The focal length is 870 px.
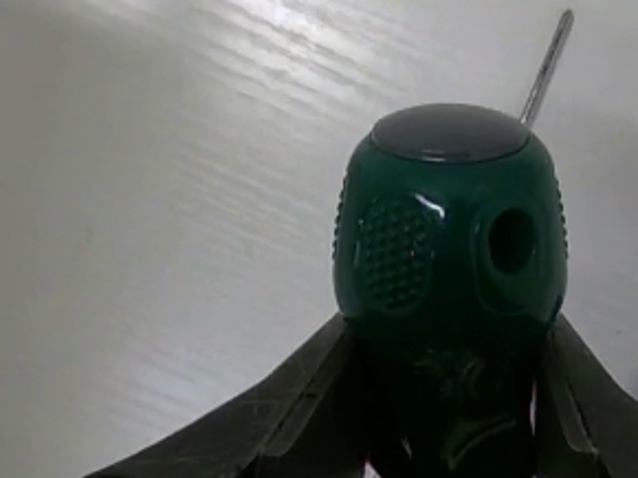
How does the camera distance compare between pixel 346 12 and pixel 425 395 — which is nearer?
pixel 425 395

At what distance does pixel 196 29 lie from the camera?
228 mm

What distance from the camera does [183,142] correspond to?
0.235 meters

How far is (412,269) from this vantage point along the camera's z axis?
0.117 meters

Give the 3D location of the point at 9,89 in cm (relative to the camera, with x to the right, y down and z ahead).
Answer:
(-7.9, -3.9, 24.1)

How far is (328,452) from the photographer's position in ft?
0.285

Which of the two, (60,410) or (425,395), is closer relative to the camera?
(425,395)

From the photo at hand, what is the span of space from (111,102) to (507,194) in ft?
0.481

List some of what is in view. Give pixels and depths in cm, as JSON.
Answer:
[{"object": "thin metal shaft", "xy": [551, 64], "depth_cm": 21.3}, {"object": "worktop", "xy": [93, 27], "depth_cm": 23.3}, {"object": "stubby green-handled screwdriver", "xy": [449, 247], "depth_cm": 11.5}]

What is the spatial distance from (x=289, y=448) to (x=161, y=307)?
161 mm

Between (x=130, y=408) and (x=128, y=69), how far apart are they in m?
0.093

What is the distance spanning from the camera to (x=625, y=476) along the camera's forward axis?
2.87 inches

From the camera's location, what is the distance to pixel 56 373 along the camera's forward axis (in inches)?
10.07

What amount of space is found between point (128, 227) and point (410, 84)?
8.4 centimetres

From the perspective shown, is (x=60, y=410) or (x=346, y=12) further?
(x=60, y=410)

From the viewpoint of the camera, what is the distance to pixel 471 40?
216mm

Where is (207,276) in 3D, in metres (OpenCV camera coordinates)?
(-0.029, 0.010, 0.242)

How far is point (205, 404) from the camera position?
0.250m
